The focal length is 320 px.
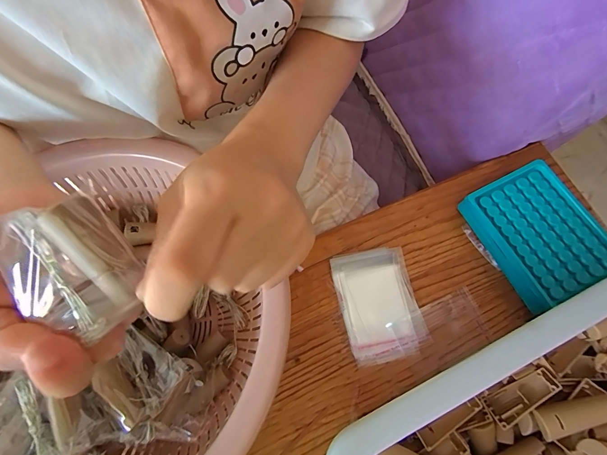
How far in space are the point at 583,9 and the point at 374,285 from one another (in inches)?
10.99

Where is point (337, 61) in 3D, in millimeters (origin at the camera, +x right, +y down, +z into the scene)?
(29, -140, 268)

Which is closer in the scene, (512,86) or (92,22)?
(92,22)

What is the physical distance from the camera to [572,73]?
267mm

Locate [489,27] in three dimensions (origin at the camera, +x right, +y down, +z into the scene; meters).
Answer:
(0.181, -0.196, 0.310)

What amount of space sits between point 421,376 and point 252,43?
1.035 feet

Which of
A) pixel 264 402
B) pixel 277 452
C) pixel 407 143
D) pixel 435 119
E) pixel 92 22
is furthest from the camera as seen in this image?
pixel 407 143

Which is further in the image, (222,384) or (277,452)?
(277,452)

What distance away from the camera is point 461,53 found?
1.141 ft

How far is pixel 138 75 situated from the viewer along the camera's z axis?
0.607 feet

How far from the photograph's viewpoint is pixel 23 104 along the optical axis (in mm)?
190

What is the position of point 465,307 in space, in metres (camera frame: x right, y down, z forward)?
(0.163, 0.081, 0.320)

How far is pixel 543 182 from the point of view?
0.33 m

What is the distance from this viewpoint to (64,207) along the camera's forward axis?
0.13 m

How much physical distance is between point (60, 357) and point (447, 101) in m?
0.43

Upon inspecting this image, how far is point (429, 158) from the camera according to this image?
44.9 centimetres

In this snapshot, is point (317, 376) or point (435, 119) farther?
point (435, 119)

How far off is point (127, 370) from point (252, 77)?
229mm

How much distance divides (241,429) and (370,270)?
194 mm

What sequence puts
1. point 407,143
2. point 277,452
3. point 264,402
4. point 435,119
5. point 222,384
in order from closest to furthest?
point 264,402 < point 222,384 < point 277,452 < point 435,119 < point 407,143

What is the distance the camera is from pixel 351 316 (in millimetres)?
316

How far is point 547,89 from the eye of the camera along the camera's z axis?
0.29 metres
